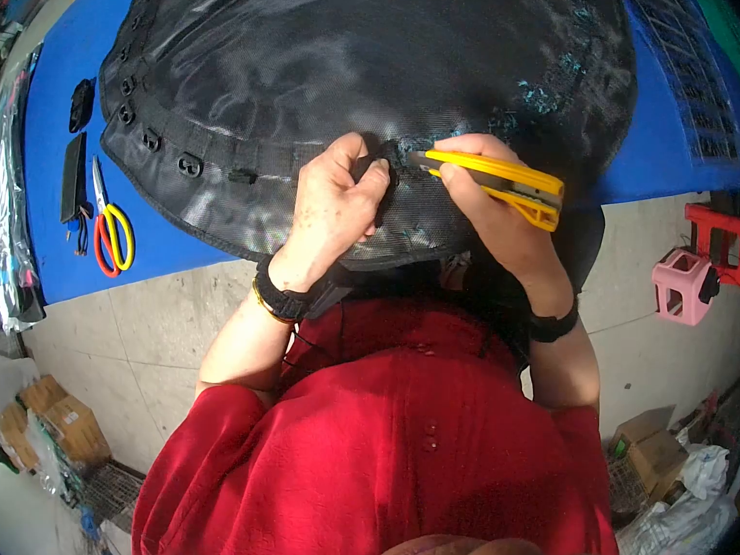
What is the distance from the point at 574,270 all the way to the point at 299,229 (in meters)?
0.43

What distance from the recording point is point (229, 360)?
0.29 meters

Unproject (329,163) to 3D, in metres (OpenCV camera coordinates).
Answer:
(-0.033, -0.094, 0.232)

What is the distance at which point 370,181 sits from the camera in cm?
25.2

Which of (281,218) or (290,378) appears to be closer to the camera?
(281,218)

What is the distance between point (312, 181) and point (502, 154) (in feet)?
0.53

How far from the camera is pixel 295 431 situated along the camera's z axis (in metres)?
0.18

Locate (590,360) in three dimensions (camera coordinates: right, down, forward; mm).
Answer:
(249, 96, 257)

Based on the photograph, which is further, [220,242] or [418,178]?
[220,242]

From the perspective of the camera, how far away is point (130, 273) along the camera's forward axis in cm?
34.9

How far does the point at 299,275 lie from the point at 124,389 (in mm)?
1986

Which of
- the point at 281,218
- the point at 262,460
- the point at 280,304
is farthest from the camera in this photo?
the point at 281,218

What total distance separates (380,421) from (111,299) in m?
1.80

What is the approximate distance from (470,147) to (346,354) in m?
0.27

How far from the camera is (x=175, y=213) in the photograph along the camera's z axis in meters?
0.32

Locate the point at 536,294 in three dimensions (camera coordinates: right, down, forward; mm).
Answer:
(155, 17, 246)

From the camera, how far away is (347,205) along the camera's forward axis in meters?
0.24

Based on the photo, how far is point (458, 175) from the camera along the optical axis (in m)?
0.23

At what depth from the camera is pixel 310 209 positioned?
9.35 inches

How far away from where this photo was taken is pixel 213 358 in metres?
0.30

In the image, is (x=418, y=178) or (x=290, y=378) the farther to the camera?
(x=290, y=378)

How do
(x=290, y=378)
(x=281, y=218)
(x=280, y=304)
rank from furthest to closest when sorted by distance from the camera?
(x=290, y=378) > (x=281, y=218) > (x=280, y=304)

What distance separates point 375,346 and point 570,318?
0.23 metres
